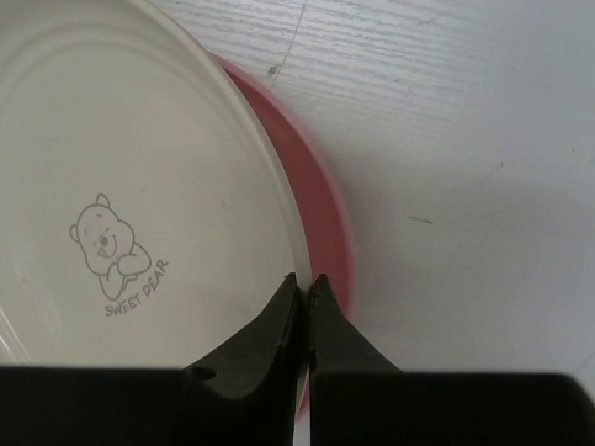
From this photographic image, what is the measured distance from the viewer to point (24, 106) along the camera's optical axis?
18.7 centimetres

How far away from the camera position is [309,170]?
224 millimetres

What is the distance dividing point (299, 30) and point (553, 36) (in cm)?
11.0

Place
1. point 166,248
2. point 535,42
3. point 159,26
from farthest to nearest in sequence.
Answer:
point 535,42, point 166,248, point 159,26

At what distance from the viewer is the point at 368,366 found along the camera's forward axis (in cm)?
7.9

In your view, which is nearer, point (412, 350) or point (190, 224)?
point (190, 224)

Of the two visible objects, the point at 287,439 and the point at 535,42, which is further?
the point at 535,42

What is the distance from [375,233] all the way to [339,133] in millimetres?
50

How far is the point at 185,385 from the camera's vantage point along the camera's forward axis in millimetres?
37

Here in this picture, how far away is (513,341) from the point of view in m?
0.231

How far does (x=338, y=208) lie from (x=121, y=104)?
0.103 metres

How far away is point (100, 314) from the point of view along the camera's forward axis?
19.7cm

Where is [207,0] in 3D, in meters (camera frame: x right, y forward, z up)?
(-0.039, 0.216, 0.098)

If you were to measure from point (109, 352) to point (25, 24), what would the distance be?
125 mm

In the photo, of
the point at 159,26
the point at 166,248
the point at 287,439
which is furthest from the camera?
the point at 166,248

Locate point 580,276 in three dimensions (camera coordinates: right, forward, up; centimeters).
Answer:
(13.6, 22.1, -2.6)

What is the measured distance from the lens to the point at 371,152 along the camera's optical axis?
221 mm

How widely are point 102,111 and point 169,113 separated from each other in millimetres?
28

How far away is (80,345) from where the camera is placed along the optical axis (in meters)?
0.203

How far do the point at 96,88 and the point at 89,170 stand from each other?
0.030 meters

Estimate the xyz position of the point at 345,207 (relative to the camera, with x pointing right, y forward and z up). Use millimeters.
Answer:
(23, 228, 7)

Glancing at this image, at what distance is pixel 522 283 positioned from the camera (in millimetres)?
225

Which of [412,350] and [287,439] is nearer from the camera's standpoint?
[287,439]
